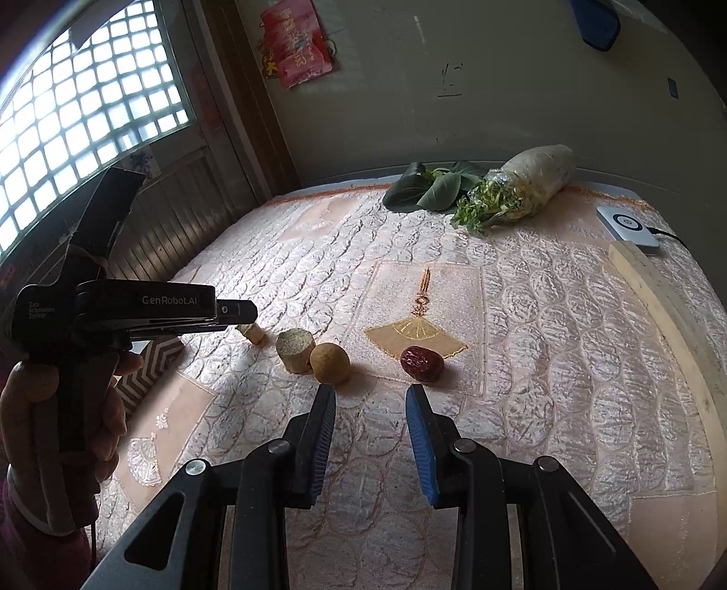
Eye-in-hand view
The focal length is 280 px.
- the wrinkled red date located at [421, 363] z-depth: 162 millimetres
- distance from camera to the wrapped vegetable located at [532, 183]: 240 millimetres
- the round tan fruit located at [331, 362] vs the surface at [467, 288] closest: the round tan fruit located at [331, 362]
